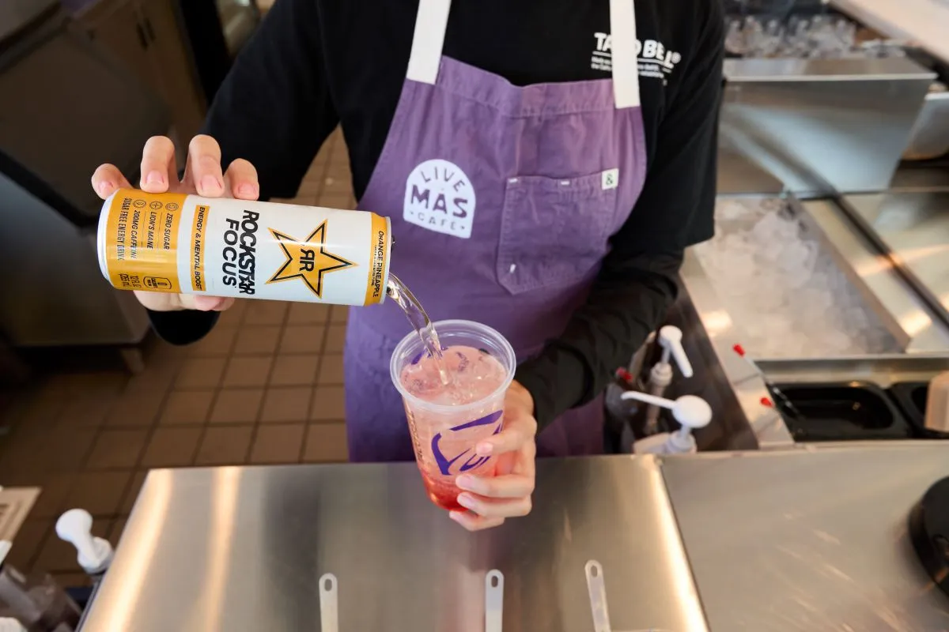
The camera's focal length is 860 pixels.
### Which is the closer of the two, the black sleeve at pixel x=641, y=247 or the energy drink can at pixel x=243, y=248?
the energy drink can

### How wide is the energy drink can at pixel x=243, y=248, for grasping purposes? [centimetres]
5.4 cm

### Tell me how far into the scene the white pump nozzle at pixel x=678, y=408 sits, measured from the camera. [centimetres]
72.1 cm

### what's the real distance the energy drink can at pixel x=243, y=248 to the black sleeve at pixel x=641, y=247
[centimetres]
36.2 cm

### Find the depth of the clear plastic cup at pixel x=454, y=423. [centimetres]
52.4 cm

